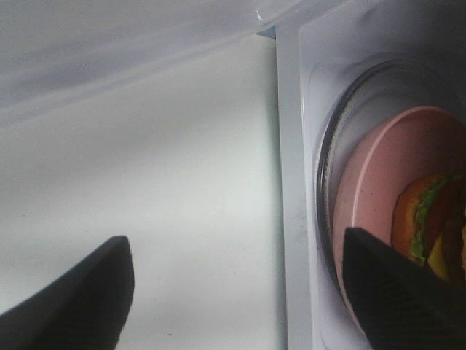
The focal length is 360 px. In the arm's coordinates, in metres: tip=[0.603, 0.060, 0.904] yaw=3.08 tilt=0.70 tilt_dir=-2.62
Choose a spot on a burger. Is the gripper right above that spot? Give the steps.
Burger: at (424, 219)
Where the gripper would land: (100, 220)
Offset right in the picture ~ 0.213 m
Offset up in the picture ~ -0.003 m
Picture right, in the arm's axes = (cos(yaw), sin(yaw)) = (cos(3.08), sin(3.08)) = (-0.998, 0.062)
Picture up, in the arm's axes = (-sin(yaw), cos(yaw)) = (-0.062, -0.998)
Move = offset right * picture right + offset up * picture up = 0.213 * (-0.998, 0.062) + (-0.003) * (-0.062, -0.998) = (-0.212, 0.016) m
Target = tip + move = (0.603, 0.060) + (-0.212, 0.016) = (0.391, 0.076) m
Distance to move = sqrt((-0.212)**2 + 0.016**2) = 0.213 m
Lined up (within 0.02 m)? 0.213 >= 0.02, so no
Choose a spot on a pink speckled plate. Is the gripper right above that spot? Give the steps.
Pink speckled plate: at (368, 197)
Where the gripper would land: (100, 220)
Offset right in the picture ~ 0.188 m
Offset up in the picture ~ 0.012 m
Picture right, in the arm's axes = (cos(yaw), sin(yaw)) = (cos(3.08), sin(3.08)) = (-0.998, 0.062)
Picture up, in the arm's axes = (-sin(yaw), cos(yaw)) = (-0.062, -0.998)
Move = offset right * picture right + offset up * picture up = 0.188 * (-0.998, 0.062) + 0.012 * (-0.062, -0.998) = (-0.188, 0.000) m
Target = tip + move = (0.603, 0.060) + (-0.188, 0.000) = (0.415, 0.060) m
Distance to move = sqrt((-0.188)**2 + 0.000**2) = 0.188 m
Lined up (within 0.02 m)? 0.188 >= 0.02, so no
